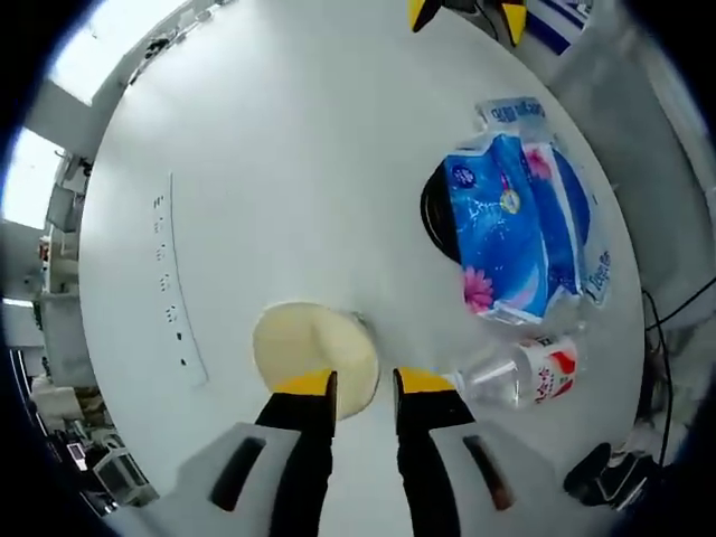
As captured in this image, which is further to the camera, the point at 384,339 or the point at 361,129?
the point at 361,129

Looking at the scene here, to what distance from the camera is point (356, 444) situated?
180mm

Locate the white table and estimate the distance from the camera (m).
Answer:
(290,169), 0.213 m

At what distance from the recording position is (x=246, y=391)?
0.196 m

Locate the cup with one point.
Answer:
(317, 352)

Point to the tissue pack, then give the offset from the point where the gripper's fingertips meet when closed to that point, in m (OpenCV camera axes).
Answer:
[516,224], offset (0.111, -0.080, 0.019)

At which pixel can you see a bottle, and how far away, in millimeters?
(527, 371), 124 millimeters

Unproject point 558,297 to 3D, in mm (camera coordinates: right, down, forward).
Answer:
(146, 23, 132)

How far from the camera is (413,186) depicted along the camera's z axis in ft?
0.651

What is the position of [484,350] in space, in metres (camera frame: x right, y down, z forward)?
(0.104, 0.074, 0.178)

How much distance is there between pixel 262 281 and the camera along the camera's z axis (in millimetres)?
205

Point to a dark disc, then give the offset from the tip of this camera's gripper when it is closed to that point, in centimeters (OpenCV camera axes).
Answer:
[439,217], offset (6.4, -9.1, 6.4)

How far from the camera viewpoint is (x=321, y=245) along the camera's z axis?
0.662ft

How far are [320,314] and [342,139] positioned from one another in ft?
0.583

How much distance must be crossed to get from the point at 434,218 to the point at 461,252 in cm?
3.6

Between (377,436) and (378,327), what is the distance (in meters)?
0.110

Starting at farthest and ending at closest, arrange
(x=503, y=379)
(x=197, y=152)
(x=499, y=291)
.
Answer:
(x=197, y=152)
(x=499, y=291)
(x=503, y=379)

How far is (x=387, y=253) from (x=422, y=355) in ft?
0.297

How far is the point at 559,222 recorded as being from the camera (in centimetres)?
13.7

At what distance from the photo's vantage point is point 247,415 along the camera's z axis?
194mm

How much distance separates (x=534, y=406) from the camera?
0.536 ft

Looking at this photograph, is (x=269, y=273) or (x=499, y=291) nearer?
(x=499, y=291)
